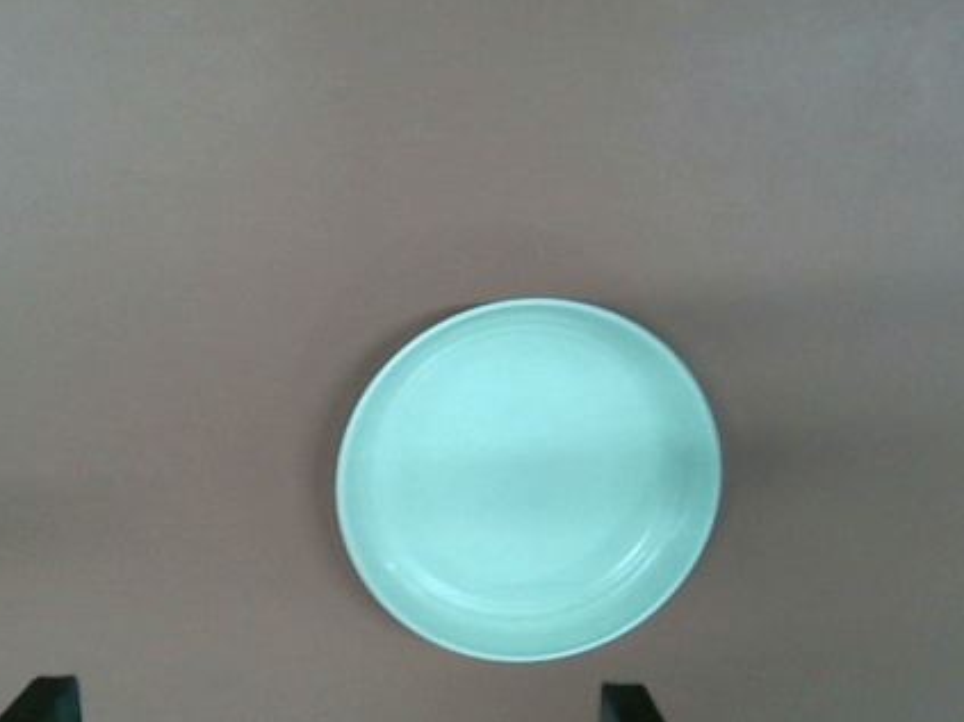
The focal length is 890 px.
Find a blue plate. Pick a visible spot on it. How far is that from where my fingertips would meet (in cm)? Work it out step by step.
Where the fingertips would meet: at (348, 702), depth ≈ 16.4 cm
Blue plate: at (529, 470), depth ≈ 47.4 cm
Forward = object depth - fingertip depth = 47.4 - 16.4 = 31.0 cm
Right of the fingertips ≈ 7.7 cm
Down from the fingertips ≈ -1.2 cm
Total distance = √(forward² + right² + down²) = √(31.0² + 7.7² + (-1.2)²) = 32.0 cm
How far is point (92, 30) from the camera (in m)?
0.417
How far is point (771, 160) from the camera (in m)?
0.442
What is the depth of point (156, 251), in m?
0.443
